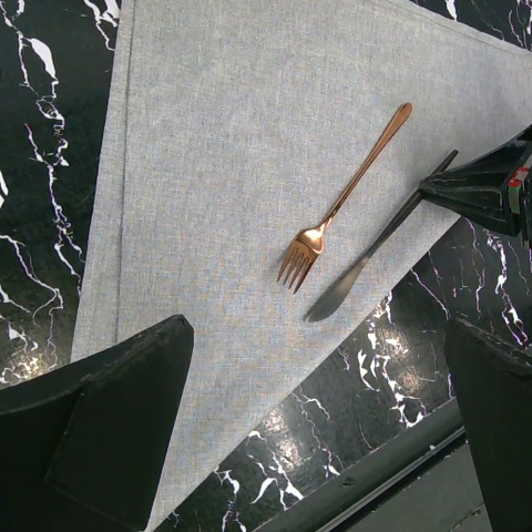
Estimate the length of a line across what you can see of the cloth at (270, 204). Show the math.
Physical size ≈ 26.7 cm
Opposite edges: (116, 59), (375, 304)
Size in the image = sqrt((375 - 116)^2 + (304 - 59)^2) = 357 px
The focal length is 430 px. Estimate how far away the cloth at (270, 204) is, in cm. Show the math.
Depth = focal length * physical size / size in the image = 430 * 26.7 / 357 = 32.2 cm
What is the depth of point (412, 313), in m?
0.391
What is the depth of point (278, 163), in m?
0.342
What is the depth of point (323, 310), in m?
0.349
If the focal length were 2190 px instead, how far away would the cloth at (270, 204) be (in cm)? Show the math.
Depth = focal length * physical size / size in the image = 2190 * 26.7 / 357 = 163.8 cm
